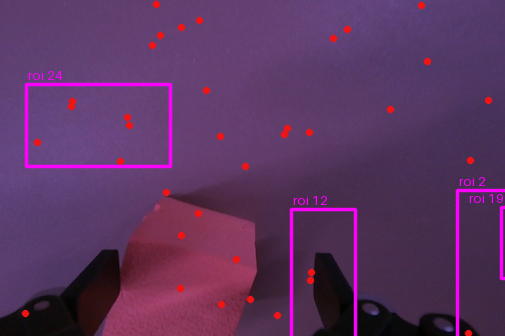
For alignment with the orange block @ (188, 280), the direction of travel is left.
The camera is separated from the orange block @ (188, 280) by 5.9 inches.
